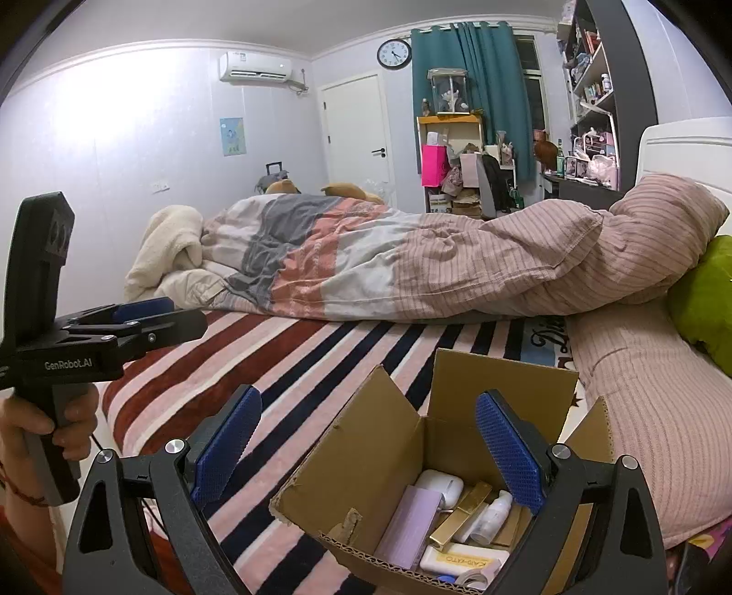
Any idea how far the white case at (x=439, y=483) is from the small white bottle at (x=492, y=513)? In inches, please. 2.7 inches
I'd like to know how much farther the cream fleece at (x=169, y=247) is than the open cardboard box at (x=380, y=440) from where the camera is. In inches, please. 18.9 inches
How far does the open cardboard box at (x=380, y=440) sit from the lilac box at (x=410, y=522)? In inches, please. 4.0 inches
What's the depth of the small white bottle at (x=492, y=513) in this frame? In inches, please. 8.0 inches
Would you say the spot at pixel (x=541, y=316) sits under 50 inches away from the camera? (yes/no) yes
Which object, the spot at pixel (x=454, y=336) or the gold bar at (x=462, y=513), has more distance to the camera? the spot at pixel (x=454, y=336)
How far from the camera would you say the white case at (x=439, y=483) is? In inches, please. 10.0 inches
